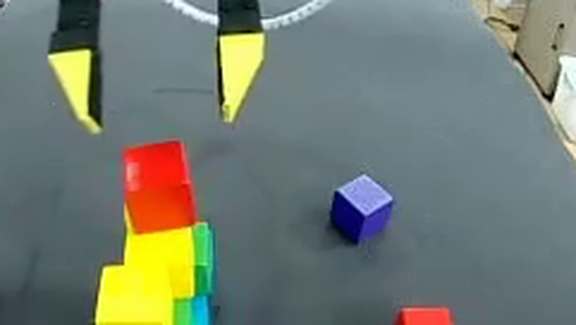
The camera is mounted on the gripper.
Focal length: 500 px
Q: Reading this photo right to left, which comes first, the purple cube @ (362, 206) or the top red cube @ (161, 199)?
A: the purple cube
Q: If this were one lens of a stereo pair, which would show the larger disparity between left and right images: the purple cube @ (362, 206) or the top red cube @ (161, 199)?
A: the top red cube
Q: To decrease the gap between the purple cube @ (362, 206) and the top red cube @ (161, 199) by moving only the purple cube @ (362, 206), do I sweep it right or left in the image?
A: left
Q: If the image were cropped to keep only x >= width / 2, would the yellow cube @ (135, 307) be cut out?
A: yes
